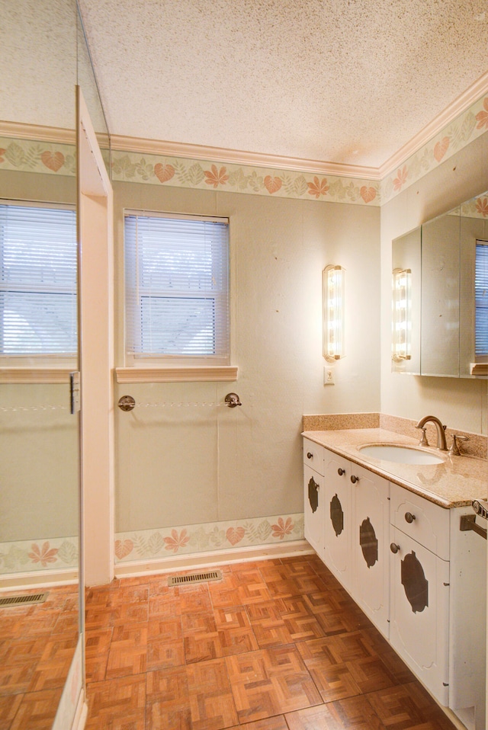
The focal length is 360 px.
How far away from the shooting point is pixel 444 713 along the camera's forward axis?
4.30ft

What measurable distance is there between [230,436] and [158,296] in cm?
99

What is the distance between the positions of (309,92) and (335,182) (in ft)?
2.48

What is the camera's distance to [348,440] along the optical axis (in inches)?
83.4

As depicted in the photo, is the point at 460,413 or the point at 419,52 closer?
the point at 419,52

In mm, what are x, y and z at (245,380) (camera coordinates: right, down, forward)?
(7, 101, 2324)

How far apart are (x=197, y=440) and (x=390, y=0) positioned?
2.20 m

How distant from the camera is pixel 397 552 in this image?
56.4 inches

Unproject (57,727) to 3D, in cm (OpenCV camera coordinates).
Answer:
(-53, 104, 103)

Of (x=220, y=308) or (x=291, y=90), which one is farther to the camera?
(x=220, y=308)

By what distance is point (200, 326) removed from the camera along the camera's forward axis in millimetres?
2270

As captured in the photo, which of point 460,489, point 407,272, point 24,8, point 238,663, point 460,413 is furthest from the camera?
point 407,272

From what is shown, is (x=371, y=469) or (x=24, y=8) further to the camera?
(x=371, y=469)

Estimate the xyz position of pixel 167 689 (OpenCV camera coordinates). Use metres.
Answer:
(-0.30, 1.28, 1.42)

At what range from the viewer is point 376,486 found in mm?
1584

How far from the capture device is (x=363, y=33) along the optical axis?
144 centimetres

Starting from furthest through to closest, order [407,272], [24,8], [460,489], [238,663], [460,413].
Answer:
[407,272] → [460,413] → [238,663] → [460,489] → [24,8]

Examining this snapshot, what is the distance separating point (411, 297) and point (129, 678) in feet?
7.66

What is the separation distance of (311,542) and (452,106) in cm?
256

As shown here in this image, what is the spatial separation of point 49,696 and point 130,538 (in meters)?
1.26

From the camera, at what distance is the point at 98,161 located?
1676 mm

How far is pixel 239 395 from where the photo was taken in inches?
91.1

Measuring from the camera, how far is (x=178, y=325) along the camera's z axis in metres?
2.23
